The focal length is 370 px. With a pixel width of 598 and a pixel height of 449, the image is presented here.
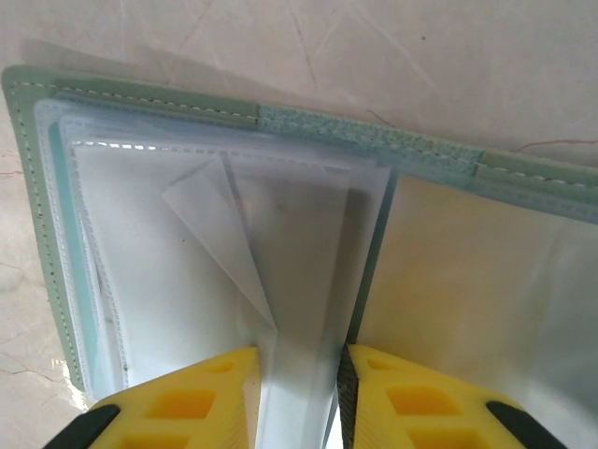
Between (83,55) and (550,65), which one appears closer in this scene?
(550,65)

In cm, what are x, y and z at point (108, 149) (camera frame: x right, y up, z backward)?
(-3.6, 1.5, -7.1)

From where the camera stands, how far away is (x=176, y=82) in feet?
0.258

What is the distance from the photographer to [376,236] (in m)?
0.075

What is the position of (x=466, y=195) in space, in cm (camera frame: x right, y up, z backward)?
(3.4, 0.6, -7.2)

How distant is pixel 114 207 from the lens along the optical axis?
0.250ft

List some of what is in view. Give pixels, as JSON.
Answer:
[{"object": "raised clear sleeve", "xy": [304, 281]}]

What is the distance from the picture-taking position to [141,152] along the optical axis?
70mm

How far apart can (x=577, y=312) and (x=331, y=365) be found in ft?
0.178

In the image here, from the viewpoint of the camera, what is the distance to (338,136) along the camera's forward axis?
0.073m

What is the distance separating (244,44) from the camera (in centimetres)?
7.2

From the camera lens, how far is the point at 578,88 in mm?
61

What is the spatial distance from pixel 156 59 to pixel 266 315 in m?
0.060

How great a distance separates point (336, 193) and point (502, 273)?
4.0cm

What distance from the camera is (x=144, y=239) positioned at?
7.9cm

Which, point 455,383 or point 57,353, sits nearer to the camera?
point 455,383

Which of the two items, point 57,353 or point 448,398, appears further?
point 57,353

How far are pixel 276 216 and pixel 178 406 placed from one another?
42 mm
